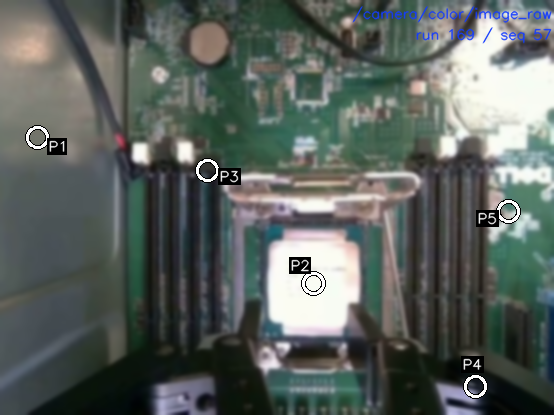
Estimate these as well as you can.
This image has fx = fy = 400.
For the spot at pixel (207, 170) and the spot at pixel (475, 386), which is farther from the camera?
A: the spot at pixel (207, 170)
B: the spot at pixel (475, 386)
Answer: A
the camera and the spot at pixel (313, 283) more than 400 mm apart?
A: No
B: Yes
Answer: A
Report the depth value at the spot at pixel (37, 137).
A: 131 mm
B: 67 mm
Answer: A
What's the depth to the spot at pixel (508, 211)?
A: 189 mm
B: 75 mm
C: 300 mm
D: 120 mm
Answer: A
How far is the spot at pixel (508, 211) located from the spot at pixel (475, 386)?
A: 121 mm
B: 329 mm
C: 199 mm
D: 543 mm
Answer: A
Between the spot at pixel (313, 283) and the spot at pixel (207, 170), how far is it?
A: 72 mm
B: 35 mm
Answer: A
